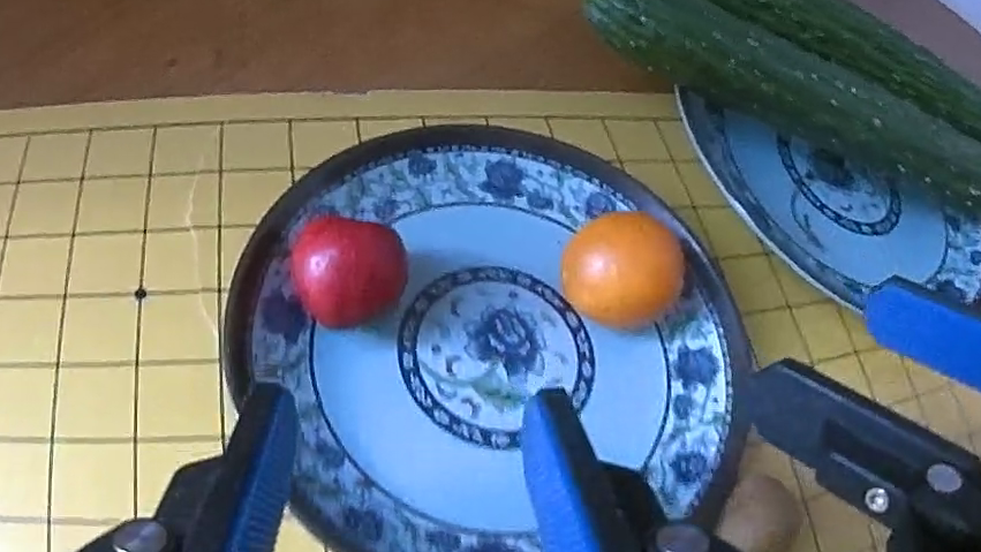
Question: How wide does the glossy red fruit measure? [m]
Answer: 0.032

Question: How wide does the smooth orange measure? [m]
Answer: 0.035

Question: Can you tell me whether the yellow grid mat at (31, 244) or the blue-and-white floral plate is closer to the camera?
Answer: blue-and-white floral plate

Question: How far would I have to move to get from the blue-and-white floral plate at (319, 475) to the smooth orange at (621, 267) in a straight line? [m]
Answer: 0.096

